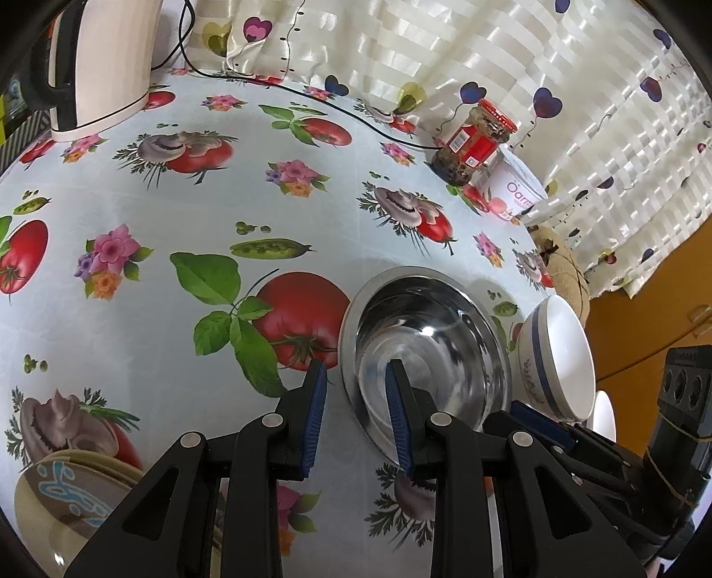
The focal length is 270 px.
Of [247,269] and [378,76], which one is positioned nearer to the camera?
[247,269]

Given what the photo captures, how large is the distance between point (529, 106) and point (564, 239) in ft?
1.683

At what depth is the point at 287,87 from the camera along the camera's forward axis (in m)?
0.324

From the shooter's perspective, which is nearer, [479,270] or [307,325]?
[307,325]

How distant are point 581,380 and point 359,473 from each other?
0.219 m

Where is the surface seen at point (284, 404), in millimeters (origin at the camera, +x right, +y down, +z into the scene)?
(-25, 37, 89)

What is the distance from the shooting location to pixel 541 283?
0.353 m

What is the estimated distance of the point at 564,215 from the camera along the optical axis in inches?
22.90

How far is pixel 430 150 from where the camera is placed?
0.400 meters

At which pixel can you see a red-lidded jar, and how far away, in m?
[472, 147], 0.303 m

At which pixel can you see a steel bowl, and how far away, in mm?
(427, 351), 187 mm

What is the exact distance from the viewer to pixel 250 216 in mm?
186

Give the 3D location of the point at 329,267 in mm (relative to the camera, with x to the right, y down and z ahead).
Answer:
(-17, -22, 195)

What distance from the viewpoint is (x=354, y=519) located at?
12.0cm

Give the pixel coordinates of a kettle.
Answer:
[103,67]

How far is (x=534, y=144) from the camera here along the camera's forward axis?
1.257 feet

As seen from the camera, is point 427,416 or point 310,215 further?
point 310,215

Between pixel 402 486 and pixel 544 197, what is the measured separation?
0.433 meters

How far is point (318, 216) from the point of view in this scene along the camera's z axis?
8.45 inches

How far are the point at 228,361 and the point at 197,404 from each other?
0.099ft
